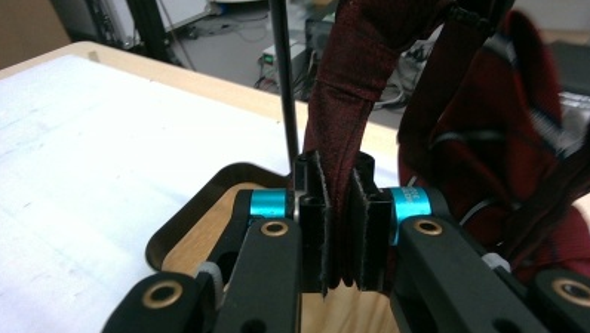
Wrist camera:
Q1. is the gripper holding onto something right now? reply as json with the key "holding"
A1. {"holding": true}

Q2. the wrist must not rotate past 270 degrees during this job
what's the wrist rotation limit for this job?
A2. 270 degrees

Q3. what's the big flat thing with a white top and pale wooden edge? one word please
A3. table

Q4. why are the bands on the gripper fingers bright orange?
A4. they're blue, not orange

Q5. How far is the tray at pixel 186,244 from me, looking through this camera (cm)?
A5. about 21.7 cm

